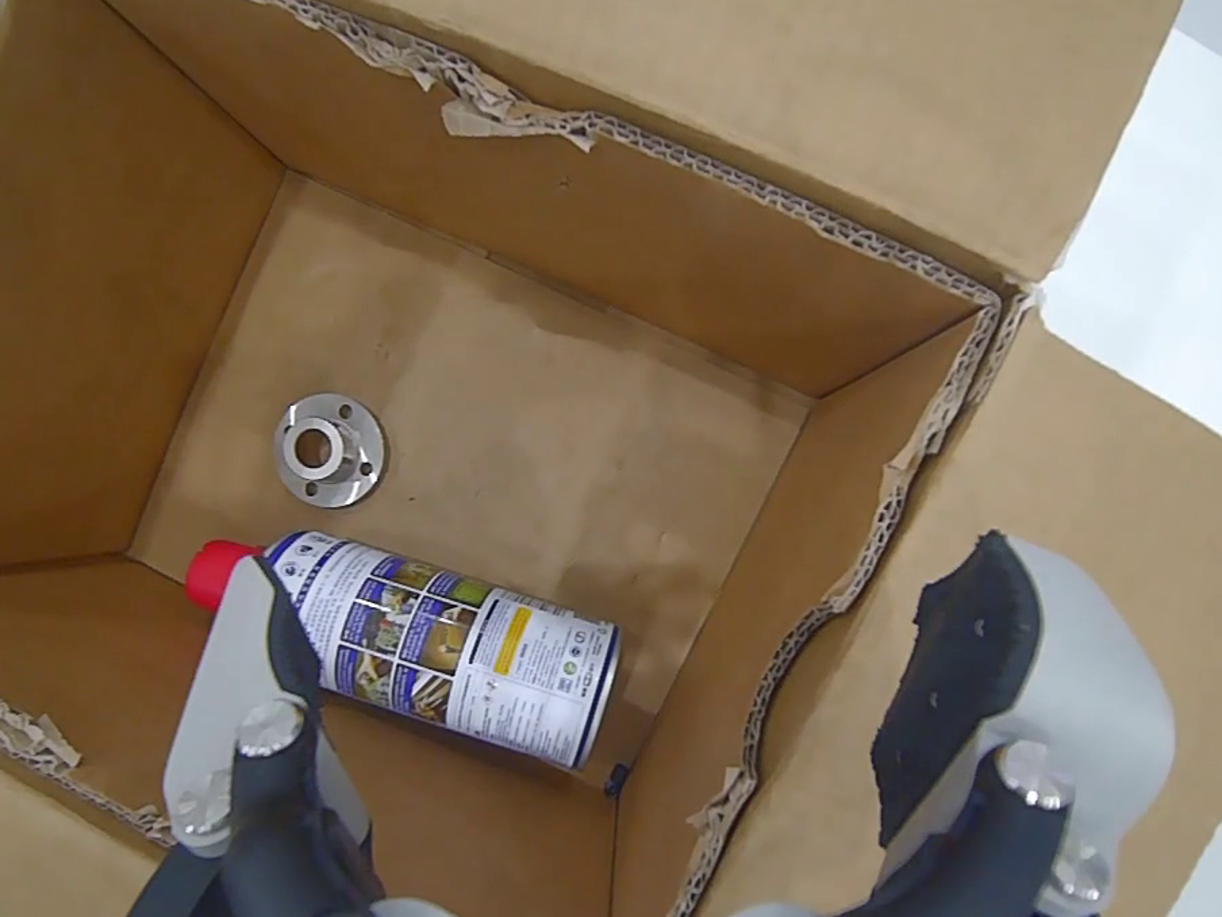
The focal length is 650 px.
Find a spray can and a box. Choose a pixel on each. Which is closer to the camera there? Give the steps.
Spray can: at (457, 649), depth ≈ 25.8 cm
Box: at (642, 14), depth ≈ 14.7 cm
Comparison: 14.7 < 25.8
Answer: box
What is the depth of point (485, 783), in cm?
27.7
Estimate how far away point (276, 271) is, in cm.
31.8
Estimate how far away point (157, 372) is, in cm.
29.8
